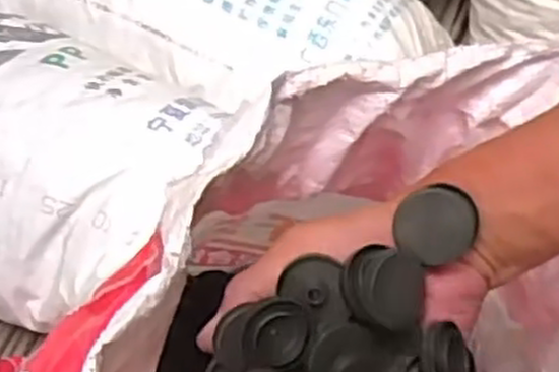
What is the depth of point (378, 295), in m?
0.337
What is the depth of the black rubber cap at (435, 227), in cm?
35.1
